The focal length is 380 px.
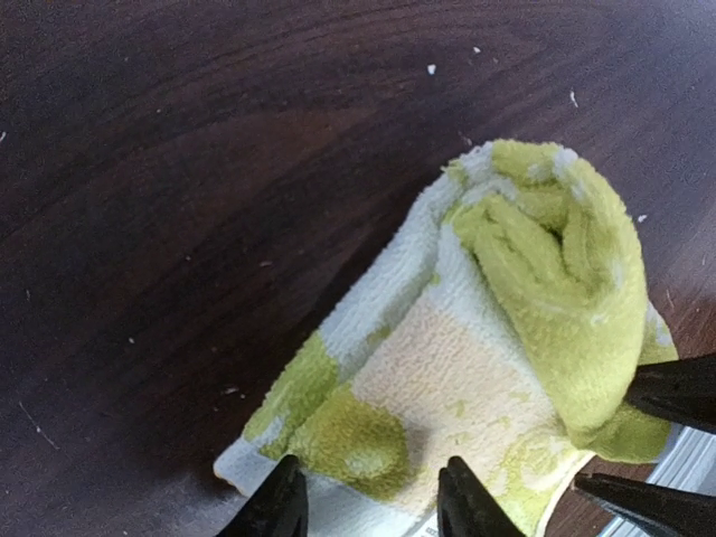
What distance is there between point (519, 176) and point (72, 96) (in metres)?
0.120

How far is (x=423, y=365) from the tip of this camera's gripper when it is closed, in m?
0.034

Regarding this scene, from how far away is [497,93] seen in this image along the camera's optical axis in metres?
0.113

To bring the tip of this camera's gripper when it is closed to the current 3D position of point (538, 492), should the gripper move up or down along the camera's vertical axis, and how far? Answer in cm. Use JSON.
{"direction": "down", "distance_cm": 3.1}

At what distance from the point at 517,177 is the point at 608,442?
3.67 inches

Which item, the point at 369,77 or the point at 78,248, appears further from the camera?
the point at 369,77

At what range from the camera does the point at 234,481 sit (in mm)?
92

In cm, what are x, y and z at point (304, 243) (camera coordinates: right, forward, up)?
(-1.6, 9.8, 1.0)

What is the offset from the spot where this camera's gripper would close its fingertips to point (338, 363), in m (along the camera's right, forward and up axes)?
(-0.008, 0.001, 0.032)

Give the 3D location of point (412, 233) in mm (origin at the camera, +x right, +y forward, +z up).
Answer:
(12, 99, 12)

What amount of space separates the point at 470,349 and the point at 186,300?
0.075 meters

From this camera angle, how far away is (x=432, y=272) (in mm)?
96

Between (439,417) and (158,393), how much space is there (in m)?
0.077

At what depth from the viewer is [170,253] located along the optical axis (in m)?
0.087

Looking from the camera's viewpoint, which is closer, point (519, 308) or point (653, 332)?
point (519, 308)

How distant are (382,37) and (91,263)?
4.10 inches

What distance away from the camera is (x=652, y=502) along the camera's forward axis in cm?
7.0

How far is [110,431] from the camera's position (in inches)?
3.32

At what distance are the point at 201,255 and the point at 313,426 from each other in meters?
0.052

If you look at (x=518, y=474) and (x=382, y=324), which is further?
(x=518, y=474)

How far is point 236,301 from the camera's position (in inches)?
3.68

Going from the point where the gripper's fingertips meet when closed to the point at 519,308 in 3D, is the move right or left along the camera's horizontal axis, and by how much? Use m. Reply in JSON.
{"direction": "right", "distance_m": 0.035}

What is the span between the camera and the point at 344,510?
0.303 ft

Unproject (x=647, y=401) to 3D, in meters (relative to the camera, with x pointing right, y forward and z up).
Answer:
(0.092, 0.096, -0.040)

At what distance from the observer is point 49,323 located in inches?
3.01
